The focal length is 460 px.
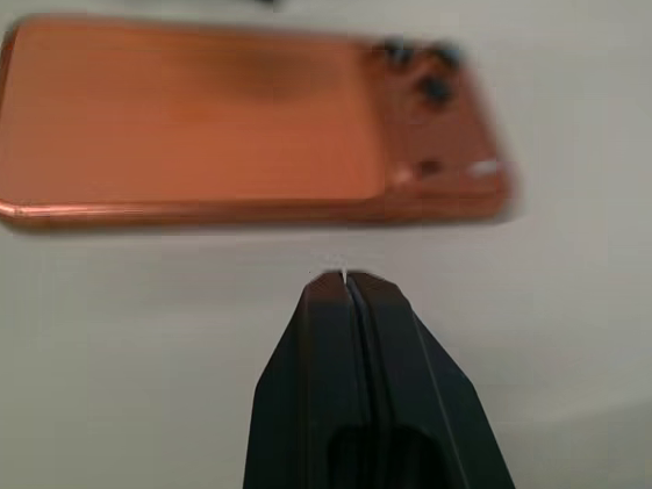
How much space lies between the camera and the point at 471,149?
0.578 feet

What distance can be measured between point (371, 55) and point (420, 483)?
6.57 inches

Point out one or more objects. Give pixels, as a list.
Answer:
- phone (195, 120)

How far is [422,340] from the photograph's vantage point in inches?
2.74

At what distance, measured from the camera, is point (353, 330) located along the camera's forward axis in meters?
0.071

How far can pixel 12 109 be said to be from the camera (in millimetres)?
138

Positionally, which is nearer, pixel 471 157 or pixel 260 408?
pixel 260 408

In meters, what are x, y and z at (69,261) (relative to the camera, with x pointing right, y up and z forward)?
(-0.076, -0.005, 0.131)

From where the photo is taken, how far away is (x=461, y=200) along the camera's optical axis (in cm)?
16.5

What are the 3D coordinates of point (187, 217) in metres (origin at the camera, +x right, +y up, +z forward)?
(-0.042, 0.008, 0.137)

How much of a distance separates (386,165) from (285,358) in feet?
0.353

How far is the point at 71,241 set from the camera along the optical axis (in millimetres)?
134

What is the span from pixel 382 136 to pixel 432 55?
52mm

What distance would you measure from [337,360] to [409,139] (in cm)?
12.2

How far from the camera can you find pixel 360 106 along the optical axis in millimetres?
174

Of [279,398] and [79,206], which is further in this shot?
[79,206]

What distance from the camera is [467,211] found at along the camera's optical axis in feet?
0.552
